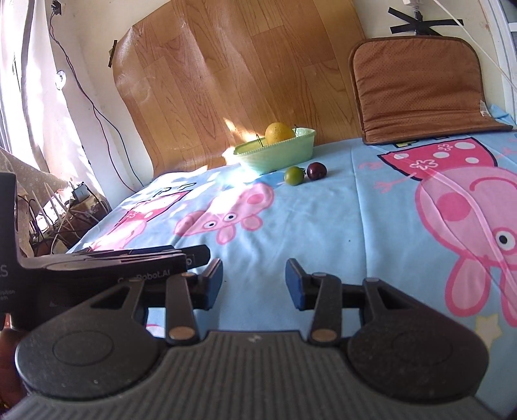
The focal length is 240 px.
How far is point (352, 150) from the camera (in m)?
0.438
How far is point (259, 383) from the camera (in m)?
0.040
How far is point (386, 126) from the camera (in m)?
0.492
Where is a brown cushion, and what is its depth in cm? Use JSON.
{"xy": [417, 86], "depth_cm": 42.0}
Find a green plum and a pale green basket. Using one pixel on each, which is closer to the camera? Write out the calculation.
Green plum: at (295, 175), depth ≈ 35.6 cm
Pale green basket: at (295, 151), depth ≈ 44.9 cm
Compare the depths: 35.6 < 44.9
Answer: green plum
